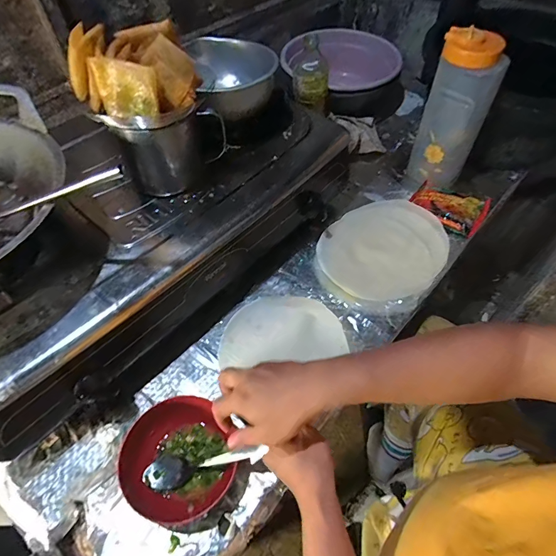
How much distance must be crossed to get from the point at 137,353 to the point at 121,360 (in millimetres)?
22

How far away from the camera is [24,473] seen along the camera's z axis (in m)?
0.49

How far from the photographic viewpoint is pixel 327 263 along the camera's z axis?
0.68 meters

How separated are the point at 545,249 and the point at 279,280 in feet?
3.41

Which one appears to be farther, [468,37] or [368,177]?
[368,177]

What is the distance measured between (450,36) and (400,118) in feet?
1.17

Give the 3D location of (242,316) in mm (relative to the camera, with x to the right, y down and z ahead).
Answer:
(-61, 66, 631)

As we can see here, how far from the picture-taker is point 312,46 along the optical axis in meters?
0.76

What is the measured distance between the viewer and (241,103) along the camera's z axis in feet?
1.96

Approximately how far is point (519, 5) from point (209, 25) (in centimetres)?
74.8

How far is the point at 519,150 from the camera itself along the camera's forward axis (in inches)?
30.90

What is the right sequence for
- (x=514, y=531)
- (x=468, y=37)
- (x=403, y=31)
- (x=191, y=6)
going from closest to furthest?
(x=514, y=531), (x=468, y=37), (x=191, y=6), (x=403, y=31)

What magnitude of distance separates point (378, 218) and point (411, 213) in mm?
65

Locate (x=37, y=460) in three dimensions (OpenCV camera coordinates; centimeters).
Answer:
(-32.9, 24.9, 50.4)

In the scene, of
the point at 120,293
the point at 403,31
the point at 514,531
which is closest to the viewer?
the point at 514,531

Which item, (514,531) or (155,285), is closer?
(514,531)

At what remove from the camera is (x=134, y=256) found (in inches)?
19.79

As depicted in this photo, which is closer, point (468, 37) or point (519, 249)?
point (468, 37)

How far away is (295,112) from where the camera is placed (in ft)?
2.26

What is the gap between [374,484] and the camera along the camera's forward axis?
101.5 centimetres

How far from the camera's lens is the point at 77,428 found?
20.75 inches

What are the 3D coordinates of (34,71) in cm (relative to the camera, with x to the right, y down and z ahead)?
(-47.6, -40.3, 72.1)

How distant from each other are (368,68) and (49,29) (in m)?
0.76
